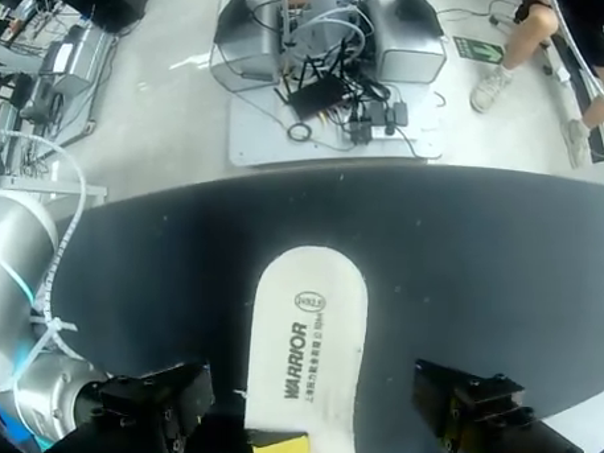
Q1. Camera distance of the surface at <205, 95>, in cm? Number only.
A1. 115.8

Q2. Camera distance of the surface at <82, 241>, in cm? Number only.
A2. 40.0

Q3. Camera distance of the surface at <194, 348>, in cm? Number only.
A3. 33.2

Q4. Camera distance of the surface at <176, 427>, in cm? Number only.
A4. 5.7

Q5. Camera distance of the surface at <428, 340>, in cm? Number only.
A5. 28.1

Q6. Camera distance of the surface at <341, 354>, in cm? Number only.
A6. 14.8

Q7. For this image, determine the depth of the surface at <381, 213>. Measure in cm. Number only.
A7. 31.2

